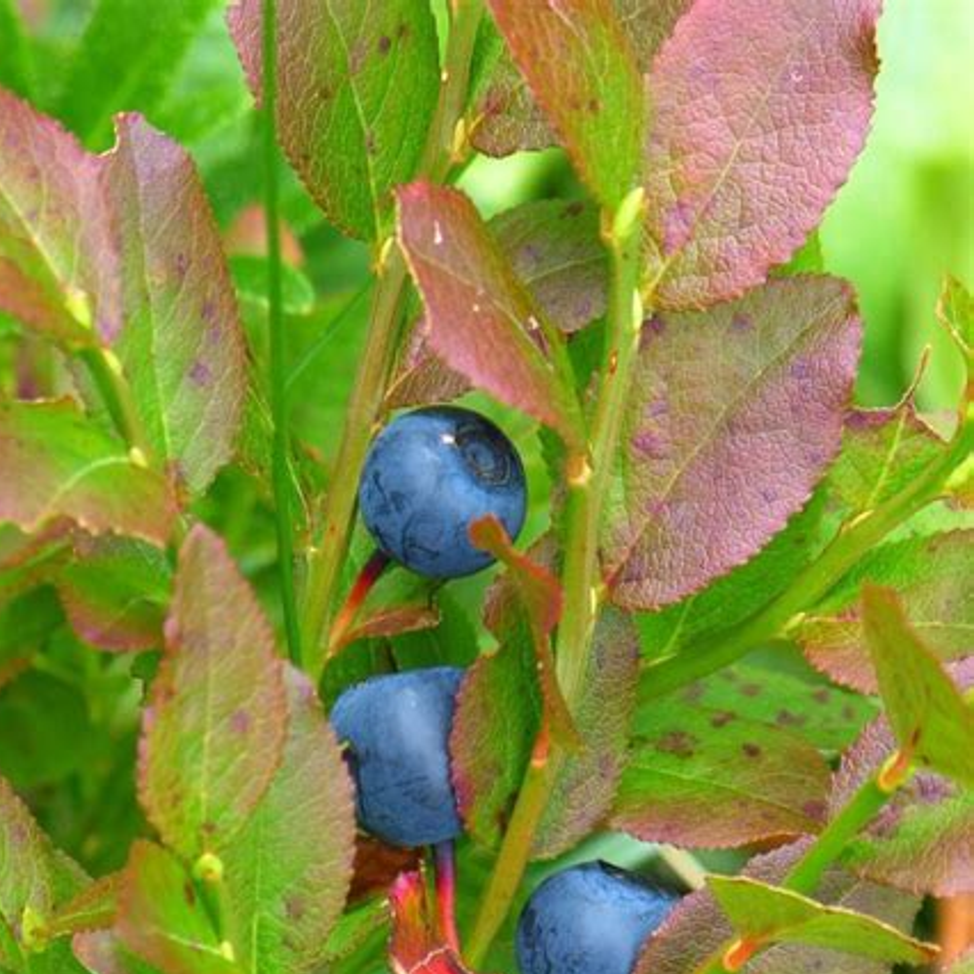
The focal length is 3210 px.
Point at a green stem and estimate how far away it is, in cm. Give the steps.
Pixel: (577, 584)
Edge pixels: (481, 961), (639, 227)
Size in pixels = √((639 - 481)² + (961 - 227)²) = 751 px
Physical size ≈ 3.0 cm
Depth = focal length · physical size / size in pixels = 3210 · 3.0 / 751 = 12.8 cm
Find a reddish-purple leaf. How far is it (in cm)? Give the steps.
Pixel: (174, 307)
Edge pixels: (138, 115), (202, 490)
Size in pixels = √((202 - 138)² + (490 - 115)²) = 380 px
Physical size ≈ 1.6 cm
Depth = focal length · physical size / size in pixels = 3210 · 1.6 / 380 = 13.5 cm
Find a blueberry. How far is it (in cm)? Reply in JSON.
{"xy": [403, 753], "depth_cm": 13.2}
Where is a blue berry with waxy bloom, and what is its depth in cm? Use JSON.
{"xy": [586, 943], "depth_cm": 13.5}
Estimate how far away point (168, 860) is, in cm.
12.1
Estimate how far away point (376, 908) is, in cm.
14.1
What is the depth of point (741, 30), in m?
0.130
